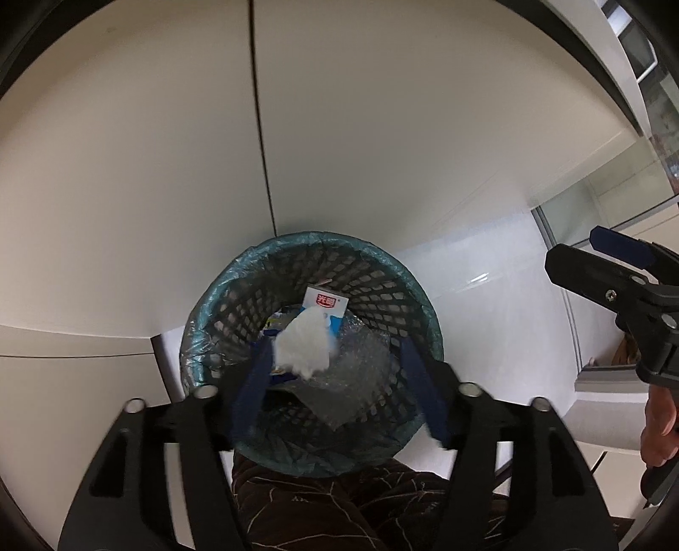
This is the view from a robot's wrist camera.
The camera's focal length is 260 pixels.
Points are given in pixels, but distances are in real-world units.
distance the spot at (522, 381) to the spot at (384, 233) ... 96.0 centimeters.
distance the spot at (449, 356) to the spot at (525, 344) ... 42.2 centimeters.
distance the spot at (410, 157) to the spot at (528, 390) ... 116.3 centimeters.
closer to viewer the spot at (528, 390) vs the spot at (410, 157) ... The spot at (410, 157).
